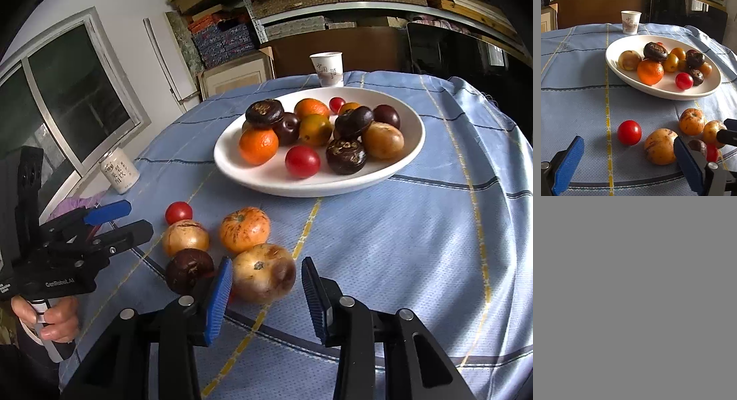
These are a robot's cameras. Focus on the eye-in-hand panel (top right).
Depth of the red tomato at x=629, y=132 from the viewer, in cm? Leave out the unit. Answer: 15.4
How wide must the gripper open to fit around the red tomato at x=629, y=132, in cm? Leave out the unit. Answer: 2.9
What's the 3D distance the white plate at x=715, y=87 to the paper cup at x=631, y=22, in cm? Leave out the unit. Answer: 35.6
Give the depth of the paper cup at x=631, y=22 relative to the camera. In cm, please. Leave out the unit. Answer: 41.9
